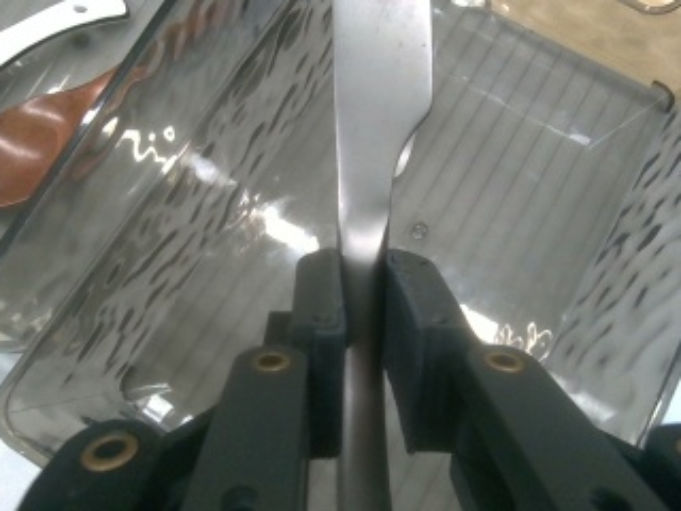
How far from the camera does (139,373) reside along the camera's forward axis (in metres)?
0.190

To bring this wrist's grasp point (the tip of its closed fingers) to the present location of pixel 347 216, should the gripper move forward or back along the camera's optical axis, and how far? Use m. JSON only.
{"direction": "back", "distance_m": 0.025}

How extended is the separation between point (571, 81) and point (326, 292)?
211 millimetres

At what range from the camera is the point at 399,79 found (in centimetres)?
8.6

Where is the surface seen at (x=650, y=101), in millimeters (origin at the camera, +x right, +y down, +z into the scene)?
(151, -76, 231)

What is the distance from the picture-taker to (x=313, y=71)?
20.3cm

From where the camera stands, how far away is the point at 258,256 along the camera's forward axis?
20.2 centimetres

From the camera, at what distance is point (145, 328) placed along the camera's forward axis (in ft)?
0.597

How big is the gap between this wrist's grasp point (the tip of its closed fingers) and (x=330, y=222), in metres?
0.098

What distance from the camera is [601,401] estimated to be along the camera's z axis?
15.4 centimetres

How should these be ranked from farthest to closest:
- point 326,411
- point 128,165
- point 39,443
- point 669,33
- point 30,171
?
point 669,33
point 30,171
point 128,165
point 39,443
point 326,411

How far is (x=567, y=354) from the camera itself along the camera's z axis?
0.625ft

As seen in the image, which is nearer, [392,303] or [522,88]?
[392,303]

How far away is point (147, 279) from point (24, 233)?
42 mm

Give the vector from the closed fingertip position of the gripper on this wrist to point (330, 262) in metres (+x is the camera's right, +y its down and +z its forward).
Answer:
(-0.006, -0.005, -0.024)

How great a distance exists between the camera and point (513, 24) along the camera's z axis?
0.768ft

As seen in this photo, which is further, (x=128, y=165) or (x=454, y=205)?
(x=454, y=205)

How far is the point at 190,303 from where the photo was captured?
19.6 centimetres

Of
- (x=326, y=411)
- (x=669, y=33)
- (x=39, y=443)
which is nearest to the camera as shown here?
(x=326, y=411)

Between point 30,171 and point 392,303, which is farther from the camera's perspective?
point 30,171

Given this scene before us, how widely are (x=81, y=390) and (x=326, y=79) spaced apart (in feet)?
0.551

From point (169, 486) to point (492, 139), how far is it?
20.7 cm

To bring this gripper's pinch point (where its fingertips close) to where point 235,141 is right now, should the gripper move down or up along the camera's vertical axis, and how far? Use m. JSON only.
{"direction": "up", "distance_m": 0.047}

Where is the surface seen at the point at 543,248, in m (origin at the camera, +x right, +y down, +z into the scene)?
(0.092, -0.003, 0.213)

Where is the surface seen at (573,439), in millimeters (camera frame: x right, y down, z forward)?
(26, 21, 53)

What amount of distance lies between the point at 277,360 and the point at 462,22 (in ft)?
0.729

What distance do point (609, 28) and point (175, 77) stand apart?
197mm
